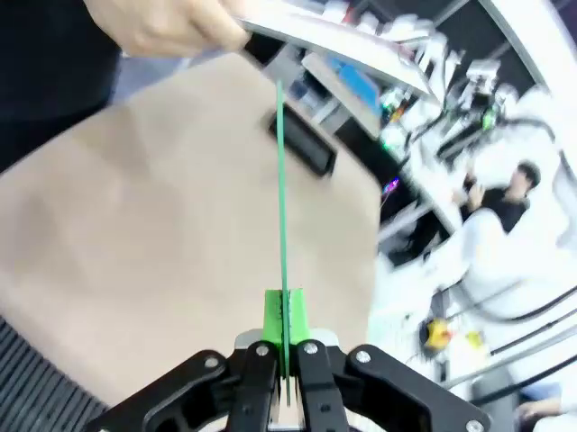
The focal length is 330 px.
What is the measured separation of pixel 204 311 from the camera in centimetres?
37.8

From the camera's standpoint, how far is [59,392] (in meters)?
0.20

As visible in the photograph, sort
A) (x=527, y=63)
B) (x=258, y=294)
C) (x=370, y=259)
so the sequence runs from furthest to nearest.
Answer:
(x=527, y=63) > (x=370, y=259) > (x=258, y=294)

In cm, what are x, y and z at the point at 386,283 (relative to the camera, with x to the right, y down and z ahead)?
(28.6, 18.4, 91.3)

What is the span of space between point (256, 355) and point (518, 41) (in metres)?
4.95

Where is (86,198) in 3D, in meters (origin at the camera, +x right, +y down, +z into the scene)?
(-0.243, -0.027, 0.342)

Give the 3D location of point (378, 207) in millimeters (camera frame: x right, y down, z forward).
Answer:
(253, -38, 895)

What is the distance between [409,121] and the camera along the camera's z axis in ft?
5.76

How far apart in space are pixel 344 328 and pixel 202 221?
0.30 metres

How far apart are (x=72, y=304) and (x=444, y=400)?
328mm

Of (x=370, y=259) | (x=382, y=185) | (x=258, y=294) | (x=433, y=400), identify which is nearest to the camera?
(x=433, y=400)

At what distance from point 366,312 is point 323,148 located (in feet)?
1.39

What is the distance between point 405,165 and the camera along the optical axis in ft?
6.16

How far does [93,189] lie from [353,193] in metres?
0.62

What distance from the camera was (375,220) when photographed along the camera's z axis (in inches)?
33.06

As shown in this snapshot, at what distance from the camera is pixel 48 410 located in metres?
0.18

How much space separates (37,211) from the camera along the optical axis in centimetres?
28.8

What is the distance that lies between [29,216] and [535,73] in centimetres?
524.6

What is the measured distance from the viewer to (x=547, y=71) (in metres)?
3.10

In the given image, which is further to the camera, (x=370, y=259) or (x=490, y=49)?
(x=490, y=49)

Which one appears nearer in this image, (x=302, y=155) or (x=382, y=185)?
(x=302, y=155)

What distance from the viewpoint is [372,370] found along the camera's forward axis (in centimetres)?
9.5
